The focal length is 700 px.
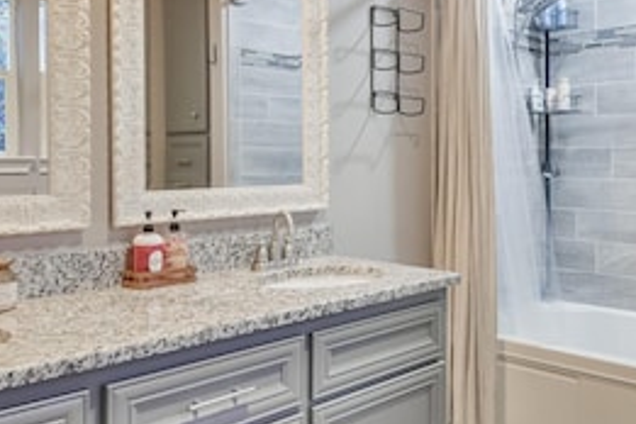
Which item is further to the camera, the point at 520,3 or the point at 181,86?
the point at 520,3

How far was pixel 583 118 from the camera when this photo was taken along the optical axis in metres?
3.31

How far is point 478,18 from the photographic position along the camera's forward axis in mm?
2711

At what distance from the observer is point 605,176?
3.23 metres

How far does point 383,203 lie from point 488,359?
29.9 inches

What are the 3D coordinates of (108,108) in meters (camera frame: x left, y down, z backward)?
(0.56, -0.29, -2.02)

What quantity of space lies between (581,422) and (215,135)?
1.66 m

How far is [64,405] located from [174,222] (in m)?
0.81

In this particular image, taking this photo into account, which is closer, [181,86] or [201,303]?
[201,303]

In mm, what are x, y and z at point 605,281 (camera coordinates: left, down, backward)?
(-1408, 338, -3264)

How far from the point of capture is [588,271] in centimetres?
333

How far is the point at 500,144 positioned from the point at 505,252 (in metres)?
0.45

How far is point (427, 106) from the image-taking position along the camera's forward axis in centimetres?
288

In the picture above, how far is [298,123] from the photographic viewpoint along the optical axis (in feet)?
8.10

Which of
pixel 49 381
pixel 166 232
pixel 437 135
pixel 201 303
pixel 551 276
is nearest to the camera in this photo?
pixel 49 381

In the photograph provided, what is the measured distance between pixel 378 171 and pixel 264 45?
686 millimetres

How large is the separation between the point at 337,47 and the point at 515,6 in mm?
1079

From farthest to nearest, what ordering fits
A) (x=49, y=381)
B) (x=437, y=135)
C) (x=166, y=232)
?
1. (x=437, y=135)
2. (x=166, y=232)
3. (x=49, y=381)

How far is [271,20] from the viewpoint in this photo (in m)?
2.38

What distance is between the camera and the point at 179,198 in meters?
2.18

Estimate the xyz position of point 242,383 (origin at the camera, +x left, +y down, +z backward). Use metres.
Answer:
(0.15, 0.38, -1.64)

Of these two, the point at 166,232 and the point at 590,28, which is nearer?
the point at 166,232

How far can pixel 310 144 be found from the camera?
2489 mm
